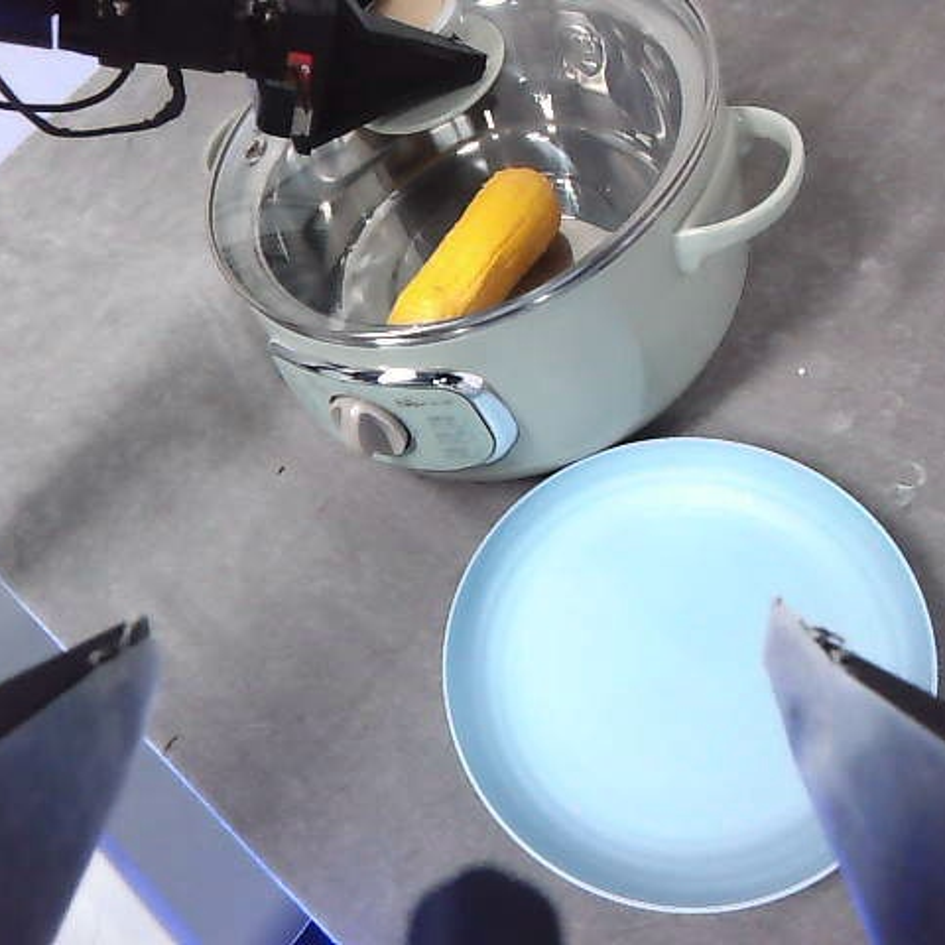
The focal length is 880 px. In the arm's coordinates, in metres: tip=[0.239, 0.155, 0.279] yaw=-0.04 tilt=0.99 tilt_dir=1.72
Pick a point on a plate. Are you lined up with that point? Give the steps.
Plate: pixel (692, 670)
Where the gripper would land if lowered vertically: (644, 898)
Gap right in the image ≈ 0.028 m
Gap up in the image ≈ 0.089 m
Image right, in the arm's axes = (cos(yaw), sin(yaw)) = (cos(-0.04), sin(-0.04)) = (0.999, -0.040)
Image up, in the arm's axes = (-sin(yaw), cos(yaw)) = (0.040, 0.999)
Move = gap right * image right + gap up * image up = 0.028 * (0.999, -0.040) + 0.089 * (0.040, 0.999) = (0.032, 0.088) m
Target = tip + move = (0.239, 0.155) + (0.032, 0.088) = (0.271, 0.243) m
Length of the move = sqrt(0.032^2 + 0.088^2) = 0.094 m
Lined up (within 0.02 m)? 0.094 >= 0.02, so no
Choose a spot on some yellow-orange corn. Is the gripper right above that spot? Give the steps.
Yellow-orange corn: pixel (479, 247)
Where the gripper would land if lowered vertically: (644, 898)
Gap right in the image ≈ -0.043 m
Gap up in the image ≈ 0.279 m
Image right, in the arm's axes = (cos(yaw), sin(yaw)) = (cos(-0.04), sin(-0.04)) = (0.999, -0.040)
Image up, in the arm's axes = (-sin(yaw), cos(yaw)) = (0.040, 0.999)
Move = gap right * image right + gap up * image up = -0.043 * (0.999, -0.040) + 0.279 * (0.040, 0.999) = (-0.032, 0.280) m
Target = tip + move = (0.239, 0.155) + (-0.032, 0.280) = (0.207, 0.435) m
Length of the move = sqrt((-0.032)^2 + 0.280^2) = 0.282 m
Lined up (within 0.02 m)? 0.282 >= 0.02, so no
